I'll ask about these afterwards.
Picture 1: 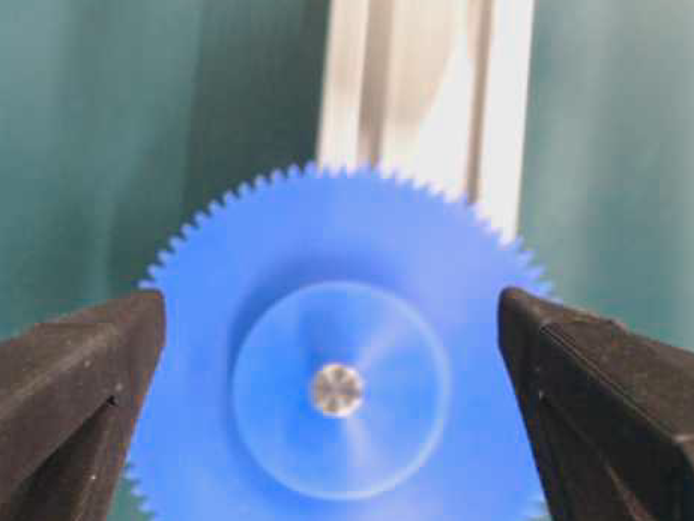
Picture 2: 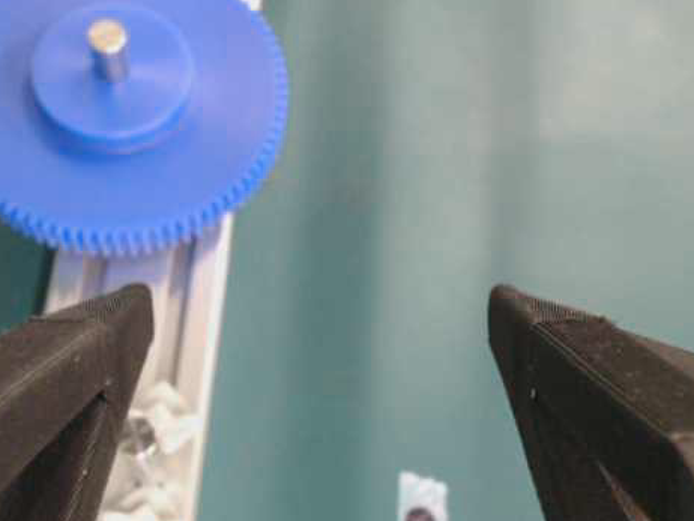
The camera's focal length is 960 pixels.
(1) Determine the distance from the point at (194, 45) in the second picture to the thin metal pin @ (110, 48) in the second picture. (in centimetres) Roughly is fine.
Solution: 4 centimetres
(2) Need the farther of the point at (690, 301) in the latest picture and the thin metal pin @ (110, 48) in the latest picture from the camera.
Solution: the point at (690, 301) in the latest picture
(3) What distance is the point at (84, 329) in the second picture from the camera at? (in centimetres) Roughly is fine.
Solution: 14 centimetres
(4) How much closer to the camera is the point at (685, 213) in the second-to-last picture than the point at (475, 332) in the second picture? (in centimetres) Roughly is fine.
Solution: 8 centimetres
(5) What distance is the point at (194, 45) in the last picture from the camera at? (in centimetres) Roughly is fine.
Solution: 34 centimetres
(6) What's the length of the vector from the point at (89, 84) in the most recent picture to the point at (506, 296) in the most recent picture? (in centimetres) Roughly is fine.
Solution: 21 centimetres
